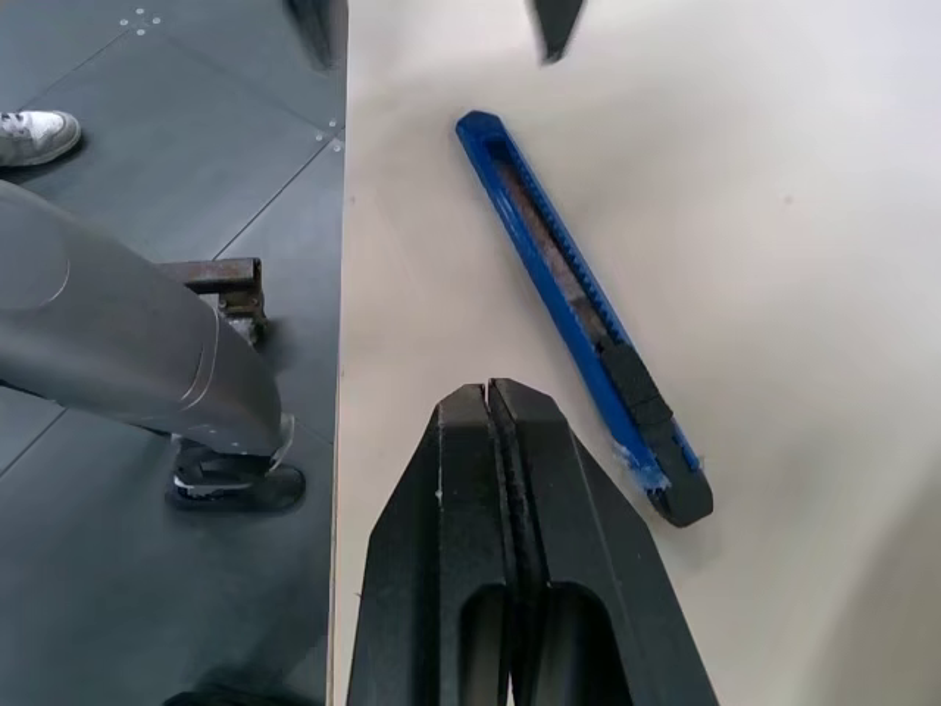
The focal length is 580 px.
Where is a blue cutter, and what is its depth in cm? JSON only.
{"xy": [655, 449], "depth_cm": 12.7}
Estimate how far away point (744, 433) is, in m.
0.136
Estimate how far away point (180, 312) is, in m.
0.377
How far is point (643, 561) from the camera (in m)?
0.063
